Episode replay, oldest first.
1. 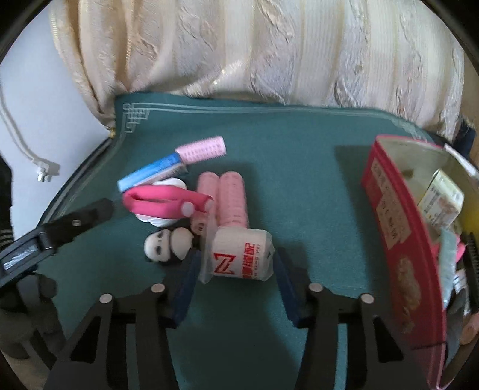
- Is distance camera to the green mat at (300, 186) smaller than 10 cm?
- no
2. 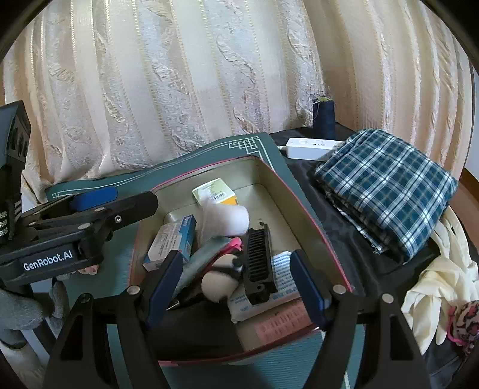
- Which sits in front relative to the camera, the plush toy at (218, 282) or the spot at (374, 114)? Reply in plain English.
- Between the plush toy at (218, 282) and the spot at (374, 114), the one more in the foreground is the plush toy at (218, 282).
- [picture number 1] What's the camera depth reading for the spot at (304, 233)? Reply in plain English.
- The image puts the spot at (304, 233) at a depth of 15.8 cm.
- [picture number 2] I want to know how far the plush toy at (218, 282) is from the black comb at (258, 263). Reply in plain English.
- Going straight from the plush toy at (218, 282) to the black comb at (258, 263) covers 4.0 cm.
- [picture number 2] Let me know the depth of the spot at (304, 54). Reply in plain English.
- The spot at (304, 54) sits 30.5 cm from the camera.
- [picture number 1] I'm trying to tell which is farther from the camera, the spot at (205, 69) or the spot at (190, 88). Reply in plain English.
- For the spot at (205, 69) versus the spot at (190, 88), the deeper object is the spot at (190, 88).
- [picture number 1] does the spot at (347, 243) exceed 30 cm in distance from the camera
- no
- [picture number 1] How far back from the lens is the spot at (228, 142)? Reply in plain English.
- The estimated depth of the spot at (228, 142) from the camera is 28.4 cm.
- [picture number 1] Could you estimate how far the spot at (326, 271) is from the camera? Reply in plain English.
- The image puts the spot at (326, 271) at a depth of 13.1 cm.
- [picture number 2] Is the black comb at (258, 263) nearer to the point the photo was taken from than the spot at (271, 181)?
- yes
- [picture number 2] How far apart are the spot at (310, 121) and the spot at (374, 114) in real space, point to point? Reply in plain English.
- The spot at (310, 121) and the spot at (374, 114) sit about 18.6 cm from each other.
